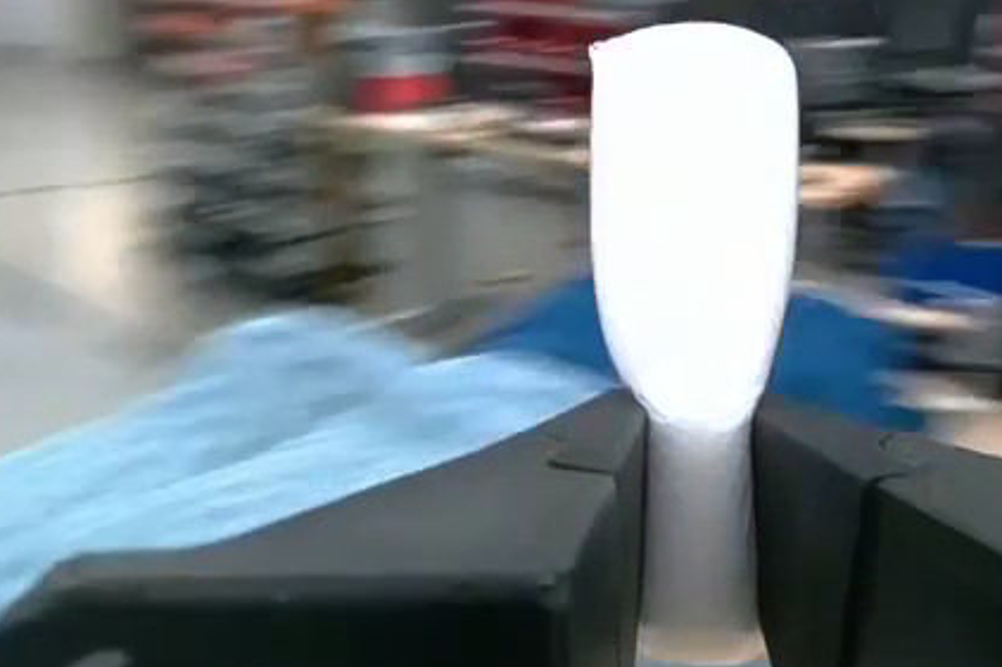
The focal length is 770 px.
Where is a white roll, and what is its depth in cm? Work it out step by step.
Position in the image: (694, 79)
Opposite edges: (694, 24), (694, 663)
Span in pixels = 663 - 24 = 639 px
Real span ≈ 8.8 cm
Distance = focal length · real span / span in pixels = 770 · 8.8 / 639 = 10.6 cm
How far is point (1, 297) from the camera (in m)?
2.557
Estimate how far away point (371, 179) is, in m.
3.035
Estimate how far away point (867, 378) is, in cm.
48.7
